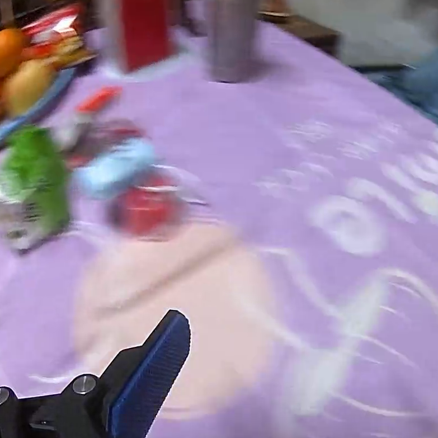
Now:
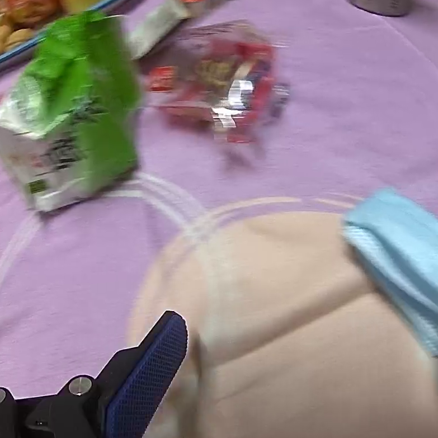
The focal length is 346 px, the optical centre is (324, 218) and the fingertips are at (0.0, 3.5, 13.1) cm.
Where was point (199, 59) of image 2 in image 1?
[103, 145]
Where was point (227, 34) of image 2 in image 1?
[116, 127]
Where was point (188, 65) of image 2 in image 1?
[97, 150]
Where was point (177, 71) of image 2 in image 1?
[91, 156]
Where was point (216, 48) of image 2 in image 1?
[112, 137]
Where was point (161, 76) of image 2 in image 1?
[83, 161]
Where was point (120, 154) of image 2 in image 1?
[63, 210]
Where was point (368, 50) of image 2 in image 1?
[215, 114]
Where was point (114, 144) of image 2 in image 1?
[60, 204]
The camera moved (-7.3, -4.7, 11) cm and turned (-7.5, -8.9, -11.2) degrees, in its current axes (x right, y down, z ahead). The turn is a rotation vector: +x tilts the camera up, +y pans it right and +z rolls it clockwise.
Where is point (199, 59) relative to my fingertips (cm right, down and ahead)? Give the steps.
Match in image 1: (103, 145)
Lens distortion: too large to triangulate
Depth by eye ≈ 17.1 cm
Right of the camera ≈ -7.0 cm
Down from the camera ≈ -9.0 cm
Offset = (right, down, depth) - fingertips = (-7.0, -9.0, 17.1) - (0.0, 3.5, 13.1) = (-7.0, -12.5, 4.0) cm
Between the fingers? no
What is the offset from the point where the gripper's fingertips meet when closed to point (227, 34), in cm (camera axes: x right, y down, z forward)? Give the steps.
Match in image 1: (116, 127)
Lens distortion: too large to triangulate
Depth by eye ≈ 17.6 cm
Right of the camera ≈ -5.7 cm
Down from the camera ≈ -10.7 cm
Offset = (right, down, depth) - fingertips = (-5.7, -10.7, 17.6) - (0.0, 3.5, 13.1) = (-5.7, -14.2, 4.5) cm
Between the fingers? no
